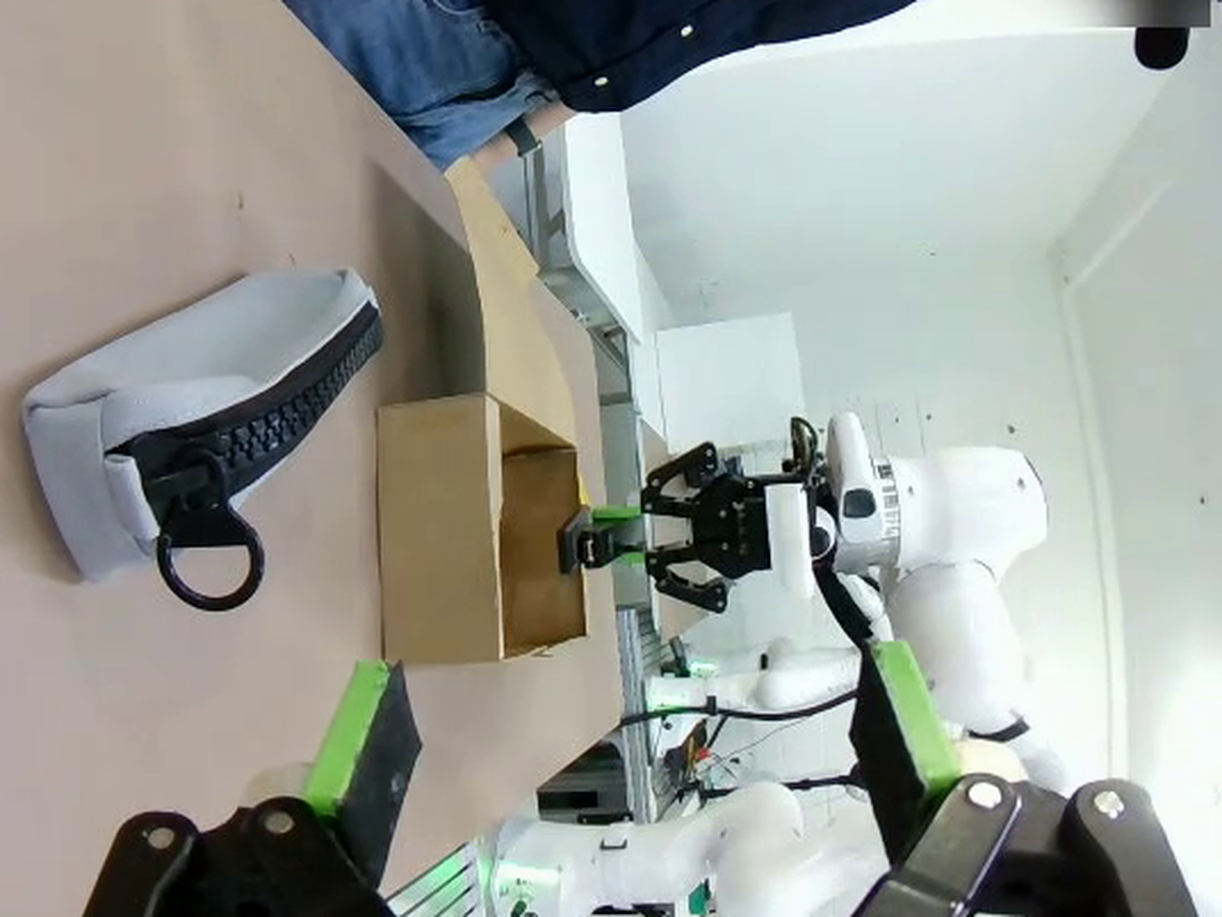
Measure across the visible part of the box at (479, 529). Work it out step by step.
Physical size ≈ 17.7 cm
Opposite edges: (472, 396), (487, 660)
Apparent size = √((487 - 472)² + (660 - 396)²) = 264 px
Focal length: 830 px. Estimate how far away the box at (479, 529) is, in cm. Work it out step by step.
Depth = focal length · physical size / apparent size = 830 · 17.7 / 264 = 55.6 cm
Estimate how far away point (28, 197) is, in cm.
28.5
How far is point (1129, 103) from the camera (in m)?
2.095
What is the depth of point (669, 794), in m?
2.118
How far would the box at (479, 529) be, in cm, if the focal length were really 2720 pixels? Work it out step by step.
Depth = focal length · physical size / apparent size = 2720 · 17.7 / 264 = 182.4 cm
